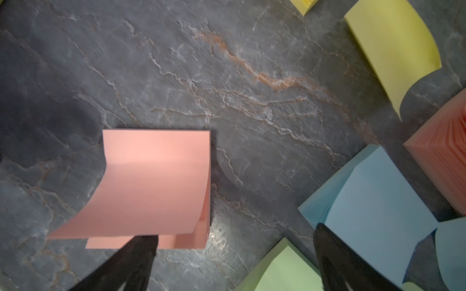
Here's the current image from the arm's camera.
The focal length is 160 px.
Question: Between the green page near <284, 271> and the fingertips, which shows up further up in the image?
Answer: the fingertips

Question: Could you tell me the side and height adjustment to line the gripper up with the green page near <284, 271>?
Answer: right 3.8 centimeters, down 5.2 centimeters

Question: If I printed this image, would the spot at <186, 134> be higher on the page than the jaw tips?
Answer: yes

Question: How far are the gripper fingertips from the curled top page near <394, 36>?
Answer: 17.6 centimeters

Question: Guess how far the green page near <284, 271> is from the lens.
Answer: 12.6 centimeters

